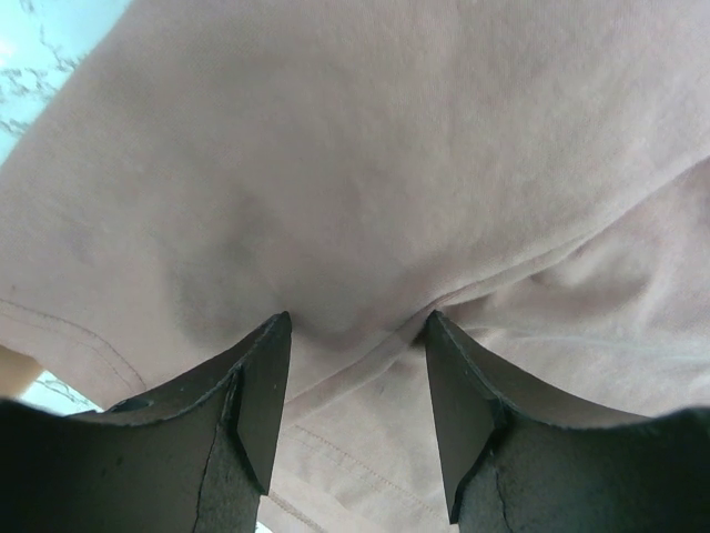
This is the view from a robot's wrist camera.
Depth-wise, the spot at <325, 299> or the spot at <326, 42>: which comes first?
Answer: the spot at <326, 42>
Range to the spot at <66, 349>?
Answer: approx. 167 millimeters
From this vantage point, how far off is the spot at <110, 353>?
Answer: approx. 166 millimeters
Need depth of the spot at <105, 324> from the camera.
Answer: approx. 160 millimeters
